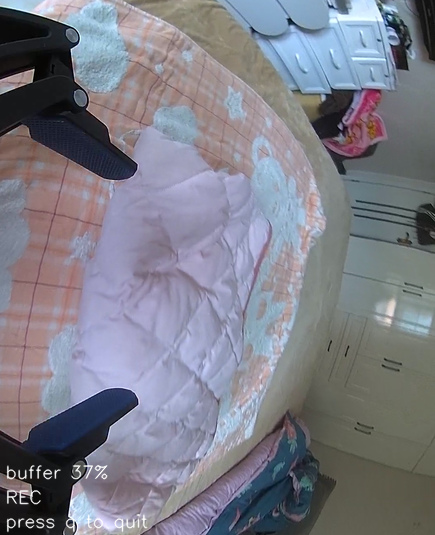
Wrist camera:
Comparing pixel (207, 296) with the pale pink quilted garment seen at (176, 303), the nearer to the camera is the pale pink quilted garment seen at (176, 303).
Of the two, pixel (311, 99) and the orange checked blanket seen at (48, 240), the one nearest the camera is the orange checked blanket seen at (48, 240).
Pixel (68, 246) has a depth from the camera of 24.6 centimetres.
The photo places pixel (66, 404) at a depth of 26.6 centimetres.
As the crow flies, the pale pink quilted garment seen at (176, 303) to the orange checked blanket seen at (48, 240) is 15.4 centimetres.
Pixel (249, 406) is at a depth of 77.5 centimetres.
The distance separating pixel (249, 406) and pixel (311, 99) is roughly 170.7 centimetres.
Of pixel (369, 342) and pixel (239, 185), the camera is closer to pixel (239, 185).
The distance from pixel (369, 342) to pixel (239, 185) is 270.6 centimetres.
